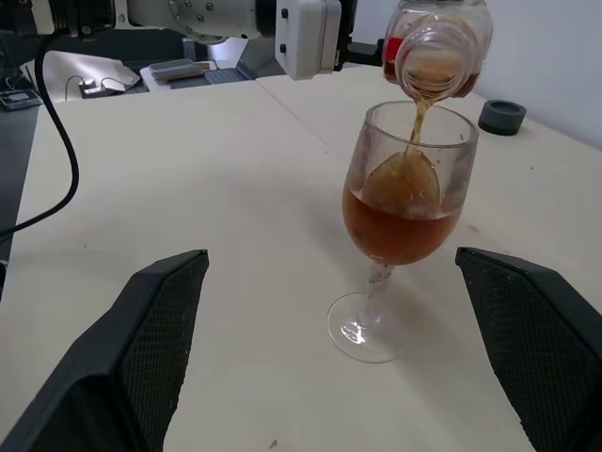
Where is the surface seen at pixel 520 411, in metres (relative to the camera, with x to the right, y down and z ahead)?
(0.046, 0.038, 0.075)

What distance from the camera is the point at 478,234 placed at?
39.3 cm

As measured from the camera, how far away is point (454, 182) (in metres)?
0.203

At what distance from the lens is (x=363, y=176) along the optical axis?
0.695ft

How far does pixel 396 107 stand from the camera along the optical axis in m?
0.217

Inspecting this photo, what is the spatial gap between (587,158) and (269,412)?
0.588 metres

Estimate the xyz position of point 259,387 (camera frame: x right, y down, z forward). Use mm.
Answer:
(-26, 112, 255)

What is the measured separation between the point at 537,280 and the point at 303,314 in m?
0.245

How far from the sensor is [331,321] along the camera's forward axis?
301mm

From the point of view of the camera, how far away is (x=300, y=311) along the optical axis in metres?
0.308

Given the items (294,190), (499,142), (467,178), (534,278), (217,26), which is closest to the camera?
(534,278)

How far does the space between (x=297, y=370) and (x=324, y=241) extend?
0.473ft

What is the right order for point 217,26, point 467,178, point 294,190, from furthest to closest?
point 294,190 → point 217,26 → point 467,178

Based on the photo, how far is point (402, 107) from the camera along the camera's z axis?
0.218 meters

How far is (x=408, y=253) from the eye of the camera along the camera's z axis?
22.2 cm

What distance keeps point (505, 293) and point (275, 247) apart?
0.295 meters

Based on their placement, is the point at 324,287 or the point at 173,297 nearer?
the point at 173,297

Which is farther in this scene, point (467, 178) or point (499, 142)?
point (499, 142)

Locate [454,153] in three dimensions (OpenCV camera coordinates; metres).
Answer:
(0.082, -0.038, 0.192)

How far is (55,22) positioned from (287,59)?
170 mm

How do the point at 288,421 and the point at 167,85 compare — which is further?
the point at 167,85

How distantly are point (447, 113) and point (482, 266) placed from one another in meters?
0.154

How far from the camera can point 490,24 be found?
0.692 feet
